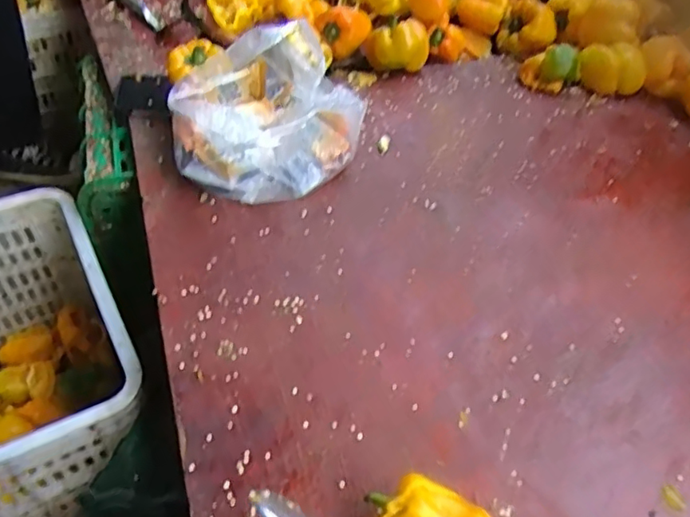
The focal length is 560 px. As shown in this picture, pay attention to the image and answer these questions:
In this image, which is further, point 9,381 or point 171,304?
point 9,381

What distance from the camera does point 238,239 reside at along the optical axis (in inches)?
24.59

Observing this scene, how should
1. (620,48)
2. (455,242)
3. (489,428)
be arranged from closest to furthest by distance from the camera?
(489,428)
(455,242)
(620,48)

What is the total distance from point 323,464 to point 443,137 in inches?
19.83

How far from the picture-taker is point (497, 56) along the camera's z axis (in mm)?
981

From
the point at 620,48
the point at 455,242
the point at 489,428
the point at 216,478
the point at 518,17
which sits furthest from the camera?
the point at 518,17

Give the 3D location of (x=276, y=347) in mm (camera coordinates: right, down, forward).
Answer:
(-65, 85, 529)

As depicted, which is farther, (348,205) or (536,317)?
(348,205)

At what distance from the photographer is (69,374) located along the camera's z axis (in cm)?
83.1

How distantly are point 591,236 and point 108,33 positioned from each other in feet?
2.85

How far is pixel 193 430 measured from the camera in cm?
47.0

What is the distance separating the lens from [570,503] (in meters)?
0.45

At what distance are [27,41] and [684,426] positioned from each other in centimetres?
133.5

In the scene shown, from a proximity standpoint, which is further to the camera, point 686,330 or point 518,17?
point 518,17

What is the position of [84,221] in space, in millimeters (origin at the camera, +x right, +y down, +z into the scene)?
(-356, -50, 757)

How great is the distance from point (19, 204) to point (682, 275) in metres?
0.81

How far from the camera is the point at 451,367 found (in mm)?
528

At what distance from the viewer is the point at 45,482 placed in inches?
22.40

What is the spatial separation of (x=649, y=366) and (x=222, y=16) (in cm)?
81.5

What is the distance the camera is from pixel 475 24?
40.71 inches

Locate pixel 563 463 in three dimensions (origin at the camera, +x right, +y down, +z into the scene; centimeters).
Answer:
(18.3, 17.3, 47.6)

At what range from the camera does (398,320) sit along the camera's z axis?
562 millimetres

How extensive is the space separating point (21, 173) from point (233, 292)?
91.3 centimetres
